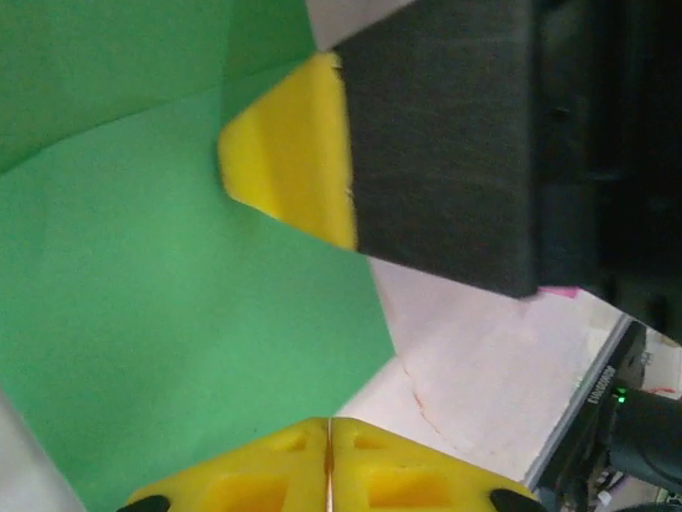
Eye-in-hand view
The spot at pixel (420, 207) lies at roughly 8.6 cm from the camera.
Checking the spot at pixel (530, 388) against the spot at pixel (71, 72), the farther from the camera turns out to be the spot at pixel (530, 388).
The distance separating the spot at pixel (530, 388) and the spot at pixel (210, 61) is roughly 24.5 cm.
The spot at pixel (577, 459) sits deeper in the scene than the spot at pixel (129, 317), by 23.2 cm.
Along the camera's viewing axis, the spot at pixel (210, 61) is 10.7 cm out.
The segment joining the spot at pixel (420, 207) and the spot at pixel (460, 35) has a length of 2.8 cm.
The range from the camera to the spot at pixel (460, 35) is 7.9 cm.
